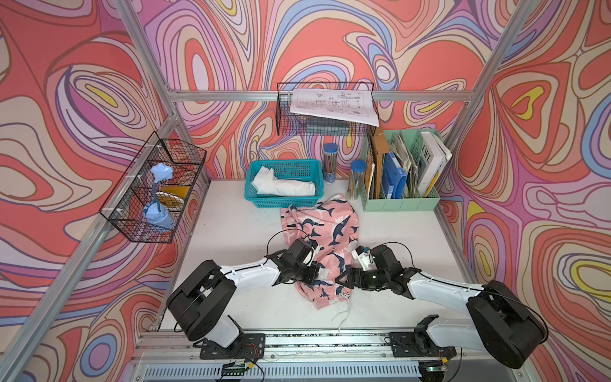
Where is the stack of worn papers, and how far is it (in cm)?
(412, 187), 101.9 cm
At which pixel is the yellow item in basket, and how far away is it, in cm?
(173, 197), 71.9 cm
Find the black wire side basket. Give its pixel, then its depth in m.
(156, 195), 0.715 m
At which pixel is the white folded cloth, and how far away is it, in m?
(265, 182), 1.117 m
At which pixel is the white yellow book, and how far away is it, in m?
(435, 155), 0.944 m
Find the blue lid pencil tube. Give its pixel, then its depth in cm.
(329, 159), 110.9 cm
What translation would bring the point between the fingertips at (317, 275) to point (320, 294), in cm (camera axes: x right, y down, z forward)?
1.0, 4.6, -6.4
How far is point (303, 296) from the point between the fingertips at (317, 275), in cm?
9.0
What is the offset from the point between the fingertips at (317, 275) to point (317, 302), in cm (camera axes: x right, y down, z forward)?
-0.2, 7.7, -5.4
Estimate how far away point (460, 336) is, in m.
0.540
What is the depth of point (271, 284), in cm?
62.4
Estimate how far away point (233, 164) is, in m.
1.189
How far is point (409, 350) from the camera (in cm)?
73.5
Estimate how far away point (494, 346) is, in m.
0.435
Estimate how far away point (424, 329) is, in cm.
64.7
